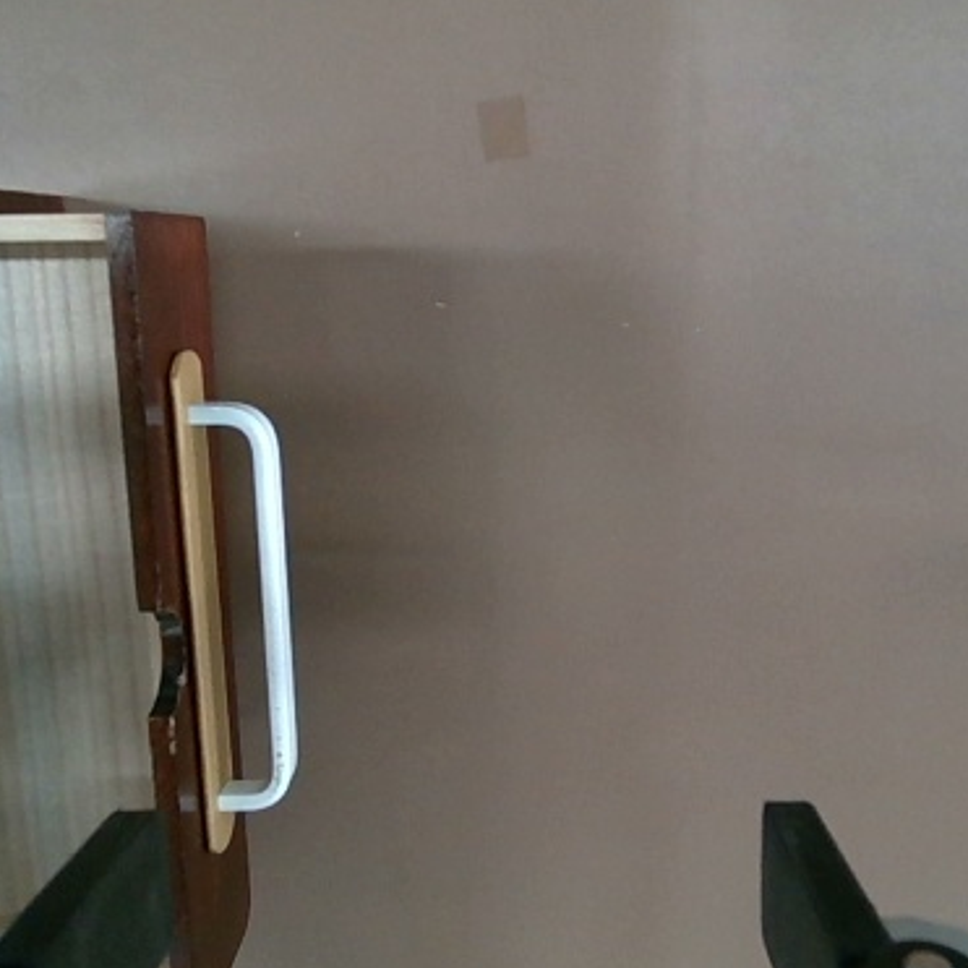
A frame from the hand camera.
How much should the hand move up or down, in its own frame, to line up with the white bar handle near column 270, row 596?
Down by 4.4 cm.
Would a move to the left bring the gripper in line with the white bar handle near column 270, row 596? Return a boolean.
True
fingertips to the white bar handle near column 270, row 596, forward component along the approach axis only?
23.4 cm.
